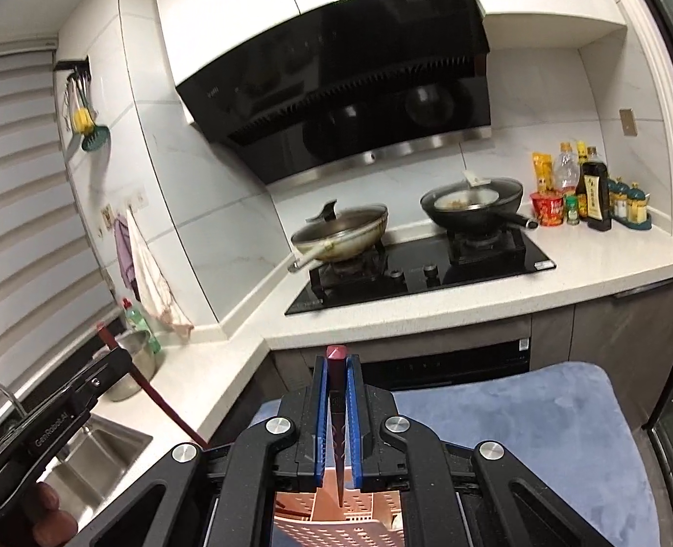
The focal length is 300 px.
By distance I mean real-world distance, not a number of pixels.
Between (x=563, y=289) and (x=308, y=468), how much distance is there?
691 millimetres

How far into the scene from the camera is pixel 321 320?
776 mm

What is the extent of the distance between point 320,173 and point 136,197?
662 mm

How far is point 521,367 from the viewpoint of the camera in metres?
0.65

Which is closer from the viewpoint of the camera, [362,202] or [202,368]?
[202,368]

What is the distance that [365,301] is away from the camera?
79.1cm

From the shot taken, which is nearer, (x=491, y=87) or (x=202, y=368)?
(x=202, y=368)

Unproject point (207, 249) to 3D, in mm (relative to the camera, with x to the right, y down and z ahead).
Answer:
(-383, -75, 846)

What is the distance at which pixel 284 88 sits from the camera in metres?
0.74

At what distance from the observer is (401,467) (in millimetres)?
64

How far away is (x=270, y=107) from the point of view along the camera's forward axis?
0.79m

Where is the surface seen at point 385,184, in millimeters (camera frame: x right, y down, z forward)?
(186, -342, 1125)

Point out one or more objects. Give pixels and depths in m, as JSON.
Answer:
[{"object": "blue cloth", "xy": [532, 433], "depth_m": 0.333}]

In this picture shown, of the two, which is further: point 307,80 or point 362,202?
point 362,202

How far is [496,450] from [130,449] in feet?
2.37

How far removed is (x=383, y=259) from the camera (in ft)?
3.30

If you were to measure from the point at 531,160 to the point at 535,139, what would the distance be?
0.09m

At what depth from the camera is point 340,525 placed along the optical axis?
0.21m
